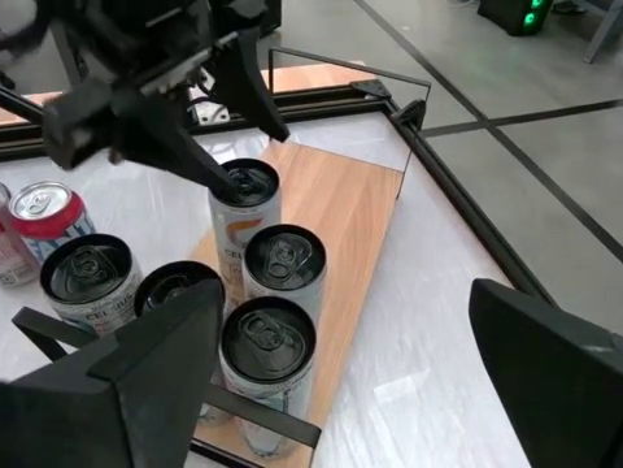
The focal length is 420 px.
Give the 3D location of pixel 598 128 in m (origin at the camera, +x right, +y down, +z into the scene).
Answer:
(1.607, -0.591, 2.331)

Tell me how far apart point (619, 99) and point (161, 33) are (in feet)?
10.277

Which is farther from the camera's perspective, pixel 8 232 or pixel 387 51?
pixel 387 51

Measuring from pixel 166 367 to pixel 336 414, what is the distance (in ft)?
1.203

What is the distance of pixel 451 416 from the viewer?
41.1cm

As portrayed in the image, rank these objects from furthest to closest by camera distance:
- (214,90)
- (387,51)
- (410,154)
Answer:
(387,51) > (410,154) > (214,90)

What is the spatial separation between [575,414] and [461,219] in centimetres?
55.1

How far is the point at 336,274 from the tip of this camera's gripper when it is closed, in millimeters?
347

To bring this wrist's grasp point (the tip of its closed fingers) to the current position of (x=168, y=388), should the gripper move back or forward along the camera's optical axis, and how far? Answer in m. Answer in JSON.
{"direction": "back", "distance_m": 0.034}

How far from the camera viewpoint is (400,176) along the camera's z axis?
0.570m

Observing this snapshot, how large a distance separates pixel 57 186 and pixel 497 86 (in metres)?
2.737

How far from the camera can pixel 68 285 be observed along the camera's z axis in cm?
25.6

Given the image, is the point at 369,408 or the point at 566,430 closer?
the point at 566,430

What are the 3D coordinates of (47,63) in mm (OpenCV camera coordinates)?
(-1534, -991, 2410)

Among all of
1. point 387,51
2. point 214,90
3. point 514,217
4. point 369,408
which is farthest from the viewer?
point 387,51

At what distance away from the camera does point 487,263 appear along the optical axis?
542 mm

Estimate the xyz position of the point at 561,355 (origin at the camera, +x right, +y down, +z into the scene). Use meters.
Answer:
(0.043, 0.021, 0.072)

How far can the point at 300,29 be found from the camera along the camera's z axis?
117.68 inches

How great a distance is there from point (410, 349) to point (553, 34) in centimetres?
365.4

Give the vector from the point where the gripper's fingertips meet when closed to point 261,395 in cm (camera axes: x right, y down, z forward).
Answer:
(-3.8, 7.1, 12.2)

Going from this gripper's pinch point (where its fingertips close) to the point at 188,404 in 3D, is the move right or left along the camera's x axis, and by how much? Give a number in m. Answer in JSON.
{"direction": "left", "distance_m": 0.035}

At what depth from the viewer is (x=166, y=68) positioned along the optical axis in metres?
0.255

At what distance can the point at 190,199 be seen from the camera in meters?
0.590

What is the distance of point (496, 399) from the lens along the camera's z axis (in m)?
0.424

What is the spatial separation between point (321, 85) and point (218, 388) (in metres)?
0.671

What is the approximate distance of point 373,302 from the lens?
1.616 feet
